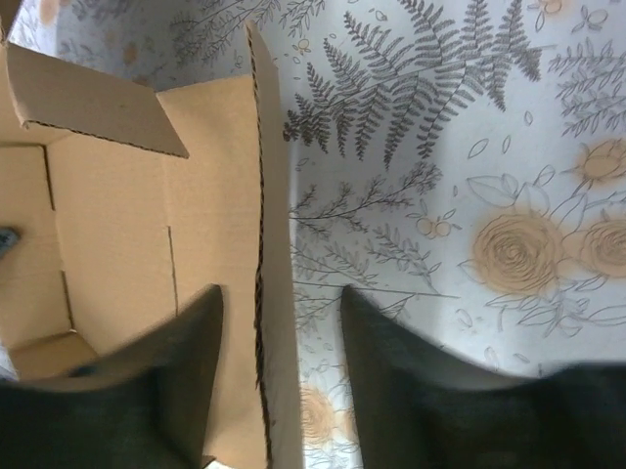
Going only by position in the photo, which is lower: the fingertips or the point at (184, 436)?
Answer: In the photo, the point at (184, 436) appears lower than the fingertips.
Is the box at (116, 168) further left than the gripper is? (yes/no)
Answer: Yes
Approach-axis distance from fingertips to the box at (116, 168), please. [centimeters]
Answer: The gripper's remaining advance to be level with the box at (116, 168) is 11.3 centimeters.
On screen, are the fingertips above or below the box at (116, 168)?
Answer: In the image, the fingertips are below the box at (116, 168).
